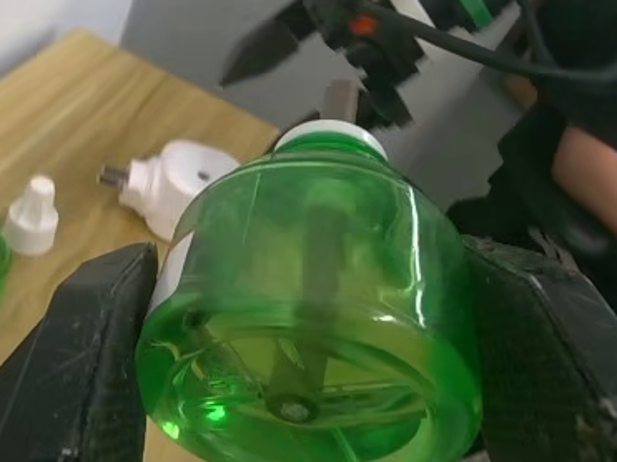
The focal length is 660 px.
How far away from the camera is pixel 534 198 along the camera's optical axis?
3.111ft

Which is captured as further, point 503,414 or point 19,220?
point 19,220

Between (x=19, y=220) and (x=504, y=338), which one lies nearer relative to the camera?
(x=504, y=338)

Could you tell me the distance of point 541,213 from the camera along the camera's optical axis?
0.94m

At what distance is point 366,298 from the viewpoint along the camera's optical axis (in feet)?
0.24

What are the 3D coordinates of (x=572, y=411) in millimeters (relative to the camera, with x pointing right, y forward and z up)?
(25, 66, -17)

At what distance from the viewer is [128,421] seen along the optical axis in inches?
3.12

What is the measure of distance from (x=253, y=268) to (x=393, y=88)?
24.4cm

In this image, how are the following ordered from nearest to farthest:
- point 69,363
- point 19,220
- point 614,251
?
point 69,363, point 19,220, point 614,251

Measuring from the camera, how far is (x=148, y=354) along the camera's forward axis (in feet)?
0.27

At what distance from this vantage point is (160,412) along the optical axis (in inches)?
3.56

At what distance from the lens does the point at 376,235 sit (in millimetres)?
82

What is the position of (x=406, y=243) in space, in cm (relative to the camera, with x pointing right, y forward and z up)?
(1.2, 8.4, -0.2)

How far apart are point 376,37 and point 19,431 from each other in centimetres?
24.9

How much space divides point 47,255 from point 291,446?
0.29 metres

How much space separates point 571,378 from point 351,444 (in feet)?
0.12

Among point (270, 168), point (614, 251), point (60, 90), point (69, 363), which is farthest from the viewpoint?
point (614, 251)

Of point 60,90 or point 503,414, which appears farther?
point 60,90

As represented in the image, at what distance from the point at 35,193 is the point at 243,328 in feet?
0.91

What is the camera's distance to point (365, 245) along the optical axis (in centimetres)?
8.0

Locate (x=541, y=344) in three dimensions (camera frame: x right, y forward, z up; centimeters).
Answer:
(2.4, 7.2, -1.2)

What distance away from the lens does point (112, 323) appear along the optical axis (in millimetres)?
73
